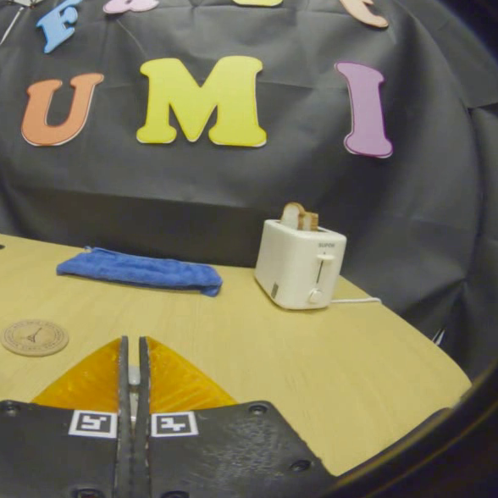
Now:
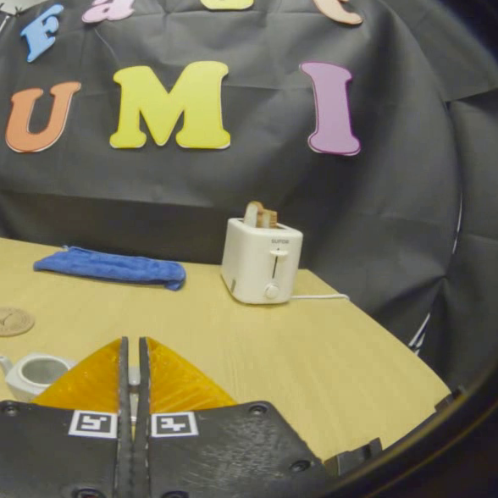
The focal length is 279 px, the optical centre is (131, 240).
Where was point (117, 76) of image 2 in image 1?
[144, 68]
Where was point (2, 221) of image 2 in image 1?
[16, 218]
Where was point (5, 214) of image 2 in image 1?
[20, 211]
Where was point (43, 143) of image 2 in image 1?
[63, 137]
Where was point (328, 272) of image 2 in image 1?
[359, 275]
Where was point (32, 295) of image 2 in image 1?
[59, 304]
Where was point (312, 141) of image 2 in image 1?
[348, 143]
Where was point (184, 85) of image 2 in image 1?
[216, 79]
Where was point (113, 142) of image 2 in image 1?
[141, 137]
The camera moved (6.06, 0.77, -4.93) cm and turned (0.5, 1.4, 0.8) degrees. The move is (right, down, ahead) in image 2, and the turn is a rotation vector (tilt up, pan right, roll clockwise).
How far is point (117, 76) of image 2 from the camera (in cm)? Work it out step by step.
Same point in image 1: (144, 68)
Lens distortion: too large to triangulate
Estimated depth ~ 79.7 cm
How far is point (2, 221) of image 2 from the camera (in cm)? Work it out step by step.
Same point in image 1: (16, 218)
Lens distortion: too large to triangulate
Estimated depth ~ 107.5 cm
